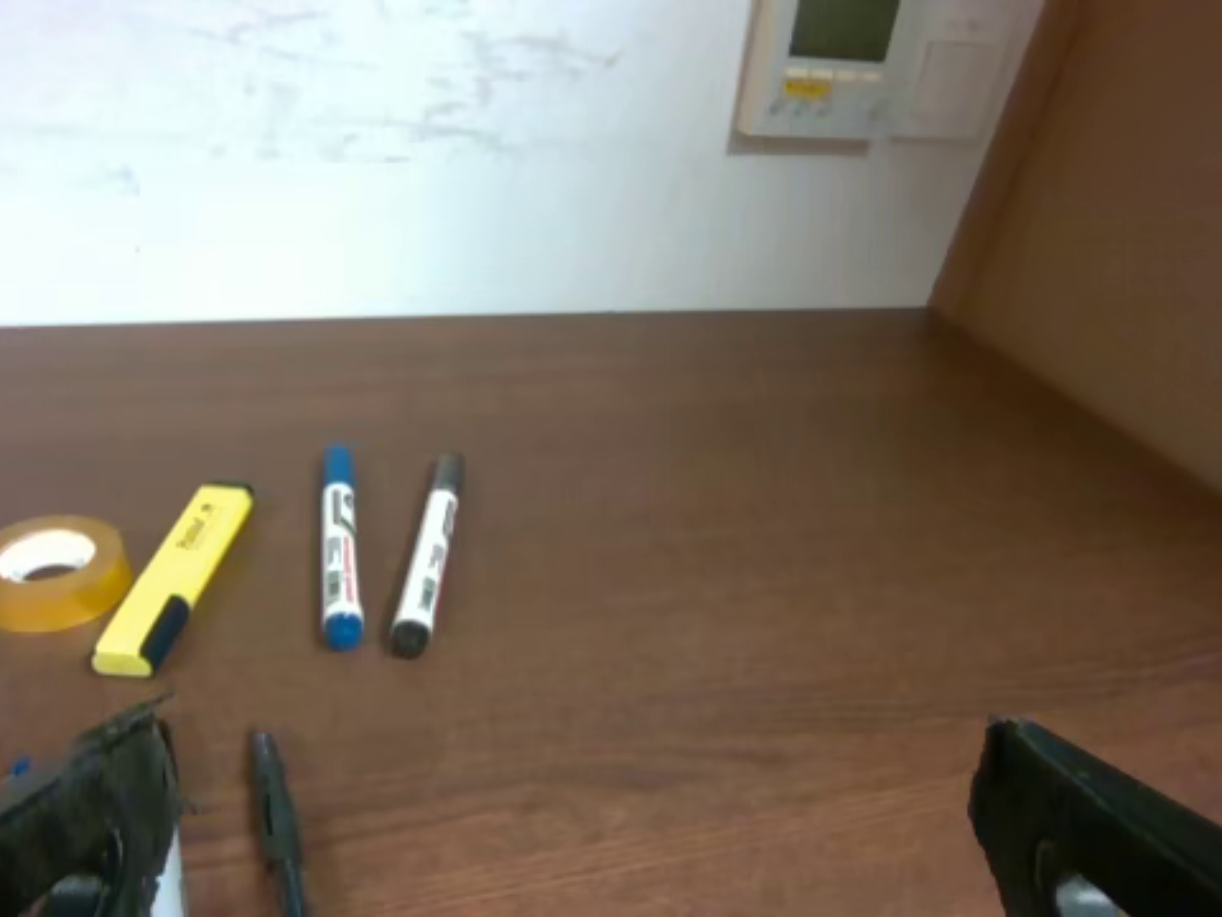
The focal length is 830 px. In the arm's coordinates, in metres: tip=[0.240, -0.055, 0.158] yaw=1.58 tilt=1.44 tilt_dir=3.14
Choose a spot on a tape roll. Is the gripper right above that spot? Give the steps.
Tape roll: at (44, 571)
Where the gripper would land: below the image
Offset right in the image ≈ -0.214 m
Offset up in the image ≈ 0.204 m
Image right, in the arm's axes = (cos(yaw), sin(yaw)) = (cos(1.58), sin(1.58)) = (-0.009, 1.000)
Image up, in the arm's axes = (-sin(yaw), cos(yaw)) = (-1.000, -0.009)
Move = offset right · image right + offset up · image up = -0.214 · (-0.009, 1.000) + 0.204 · (-1.000, -0.009) = (-0.202, -0.216) m
New position = tip + move = (0.240, -0.055) + (-0.202, -0.216) = (0.038, -0.271) m
Length of the move = √((-0.202)² + (-0.216)²) = 0.296 m
Lined up (within 0.02 m)? 0.296 ≥ 0.02, so no
